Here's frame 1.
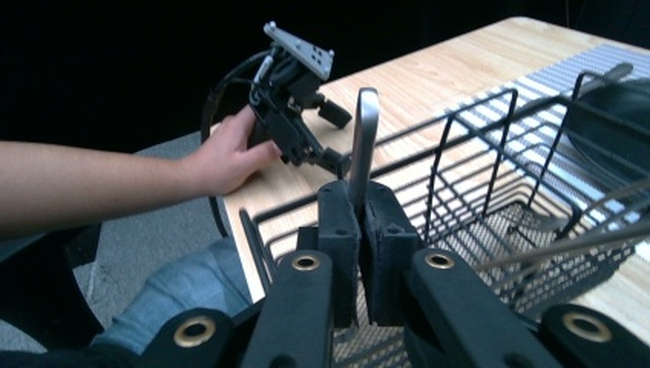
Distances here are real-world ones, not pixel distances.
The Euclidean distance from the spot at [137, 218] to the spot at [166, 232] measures 18.1 cm.
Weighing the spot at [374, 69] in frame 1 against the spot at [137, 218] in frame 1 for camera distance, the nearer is the spot at [374, 69] in frame 1.
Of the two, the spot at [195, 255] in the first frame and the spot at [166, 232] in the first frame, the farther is the spot at [166, 232] in the first frame.
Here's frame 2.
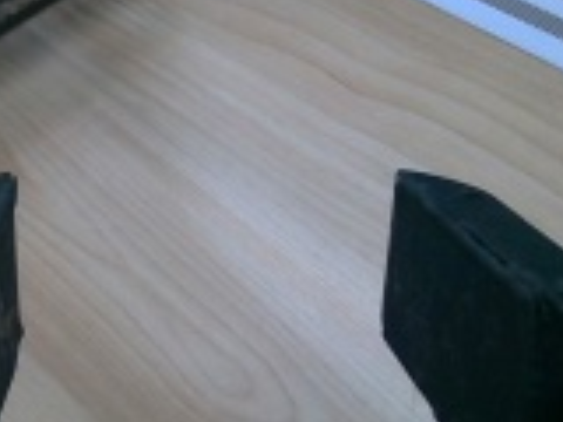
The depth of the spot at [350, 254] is 23.9 cm.
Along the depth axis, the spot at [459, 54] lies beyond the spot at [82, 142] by 4.1 cm.
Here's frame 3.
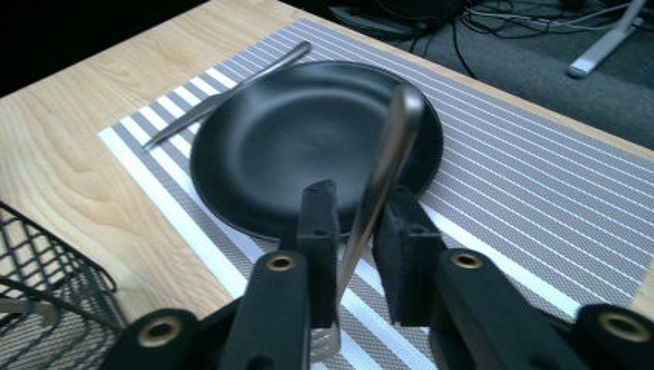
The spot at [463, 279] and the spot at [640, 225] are 26.0 cm apart.
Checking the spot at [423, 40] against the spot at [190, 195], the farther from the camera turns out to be the spot at [423, 40].
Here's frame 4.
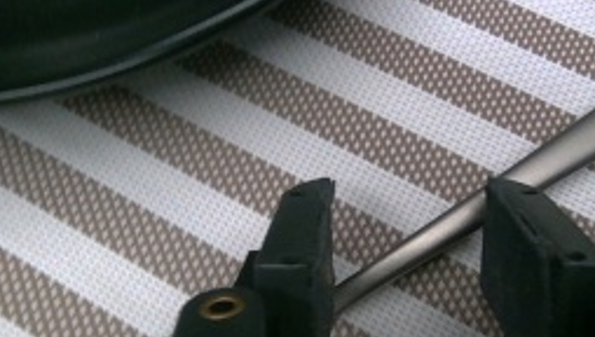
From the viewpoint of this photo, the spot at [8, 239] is 12.2 cm away.
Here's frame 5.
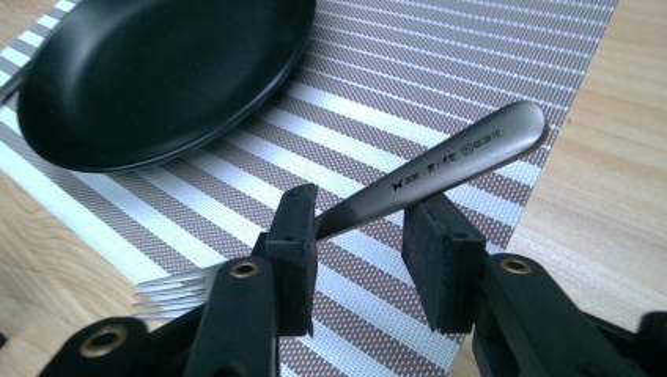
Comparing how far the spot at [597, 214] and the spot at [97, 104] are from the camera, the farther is the spot at [97, 104].
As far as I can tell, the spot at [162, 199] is 20.0 cm from the camera.
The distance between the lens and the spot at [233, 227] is 18.2 cm.
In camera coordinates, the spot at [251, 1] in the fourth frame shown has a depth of 10.3 cm.
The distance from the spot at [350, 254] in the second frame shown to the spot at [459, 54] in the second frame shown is 9.9 cm.
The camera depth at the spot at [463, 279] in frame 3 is 6.3 cm.
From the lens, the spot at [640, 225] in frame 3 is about 23.5 cm away.
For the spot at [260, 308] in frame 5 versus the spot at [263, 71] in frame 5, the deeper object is the spot at [263, 71] in frame 5.
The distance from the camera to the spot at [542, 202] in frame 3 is 25.4 cm.
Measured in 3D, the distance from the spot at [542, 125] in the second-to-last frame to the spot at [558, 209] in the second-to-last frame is 4.8 cm.
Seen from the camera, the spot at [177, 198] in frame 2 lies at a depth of 24.4 cm.
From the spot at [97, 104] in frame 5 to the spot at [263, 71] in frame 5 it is 12.3 cm.
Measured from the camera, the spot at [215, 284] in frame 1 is 36.3 cm away.
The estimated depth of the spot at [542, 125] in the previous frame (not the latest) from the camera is 11.5 cm.
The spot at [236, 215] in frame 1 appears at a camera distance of 35.0 cm.
